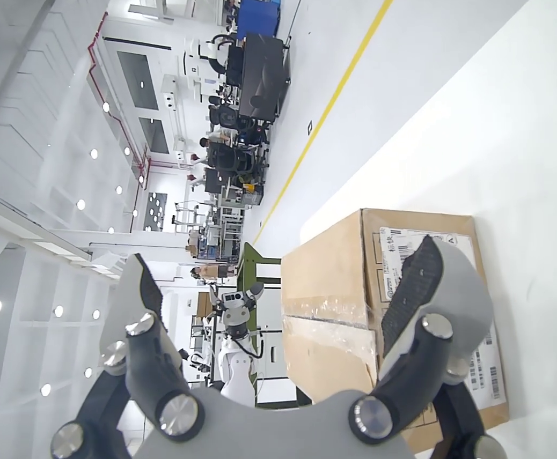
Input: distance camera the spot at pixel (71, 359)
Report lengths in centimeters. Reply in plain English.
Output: Looking through the camera, the spot at pixel (71, 359) is about 513.1 centimeters away.
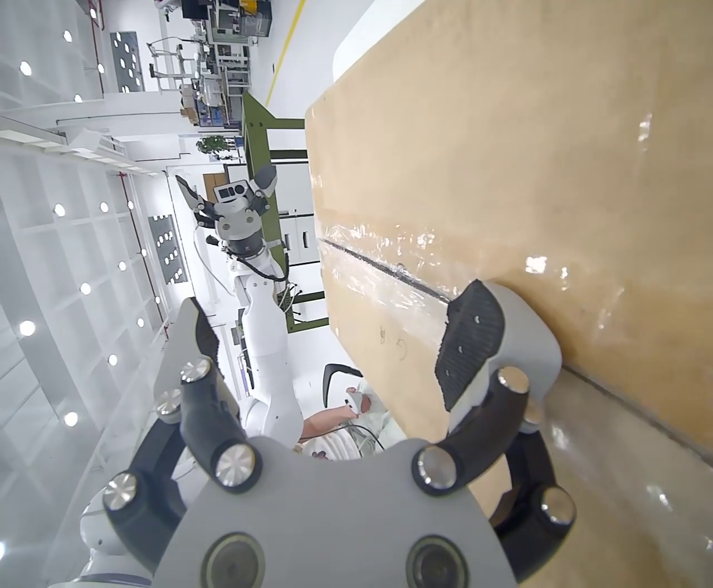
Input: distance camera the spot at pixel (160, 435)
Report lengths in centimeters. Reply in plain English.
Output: Looking through the camera, the spot at pixel (160, 435) is about 7.4 centimeters away.
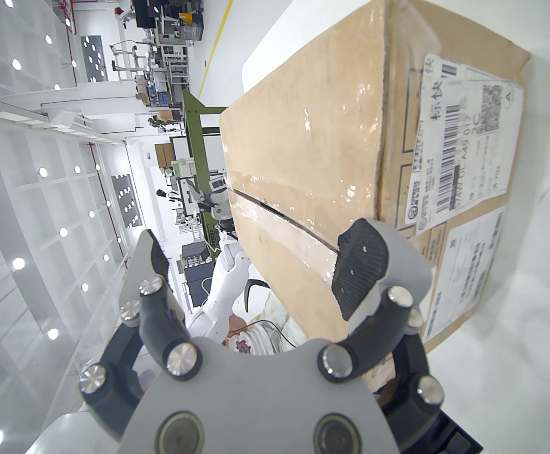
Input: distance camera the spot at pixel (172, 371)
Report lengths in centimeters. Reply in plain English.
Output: Looking through the camera, the spot at pixel (172, 371) is about 5.1 centimeters away.
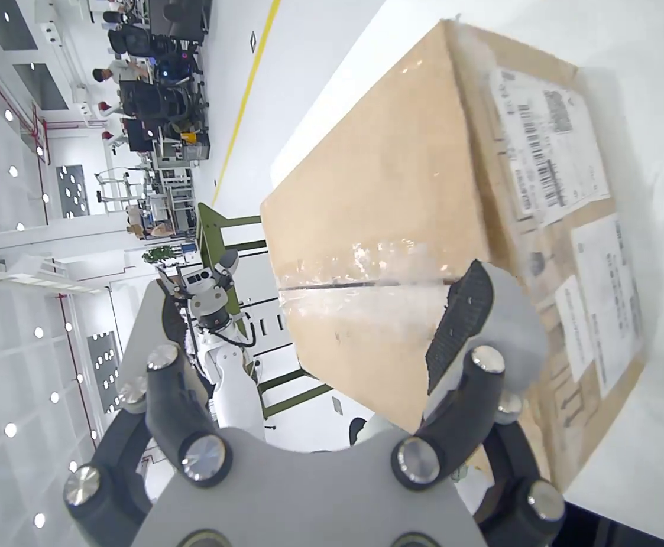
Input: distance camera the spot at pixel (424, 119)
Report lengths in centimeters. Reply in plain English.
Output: Looking through the camera, the spot at pixel (424, 119) is about 13.5 centimeters away.
